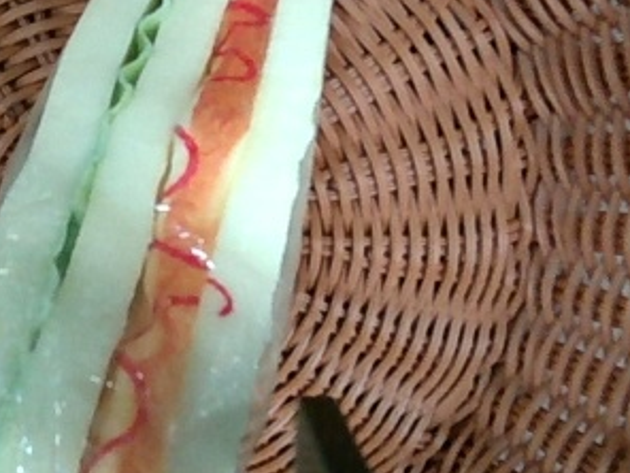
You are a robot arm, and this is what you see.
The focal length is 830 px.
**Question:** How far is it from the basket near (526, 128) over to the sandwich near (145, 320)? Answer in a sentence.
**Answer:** It's about 12.4cm.

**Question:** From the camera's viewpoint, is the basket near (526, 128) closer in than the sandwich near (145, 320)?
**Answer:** No.

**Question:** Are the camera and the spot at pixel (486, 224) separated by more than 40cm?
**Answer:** No.

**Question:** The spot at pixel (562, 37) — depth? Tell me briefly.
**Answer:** About 19.8cm.

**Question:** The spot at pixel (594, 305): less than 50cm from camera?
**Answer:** Yes.

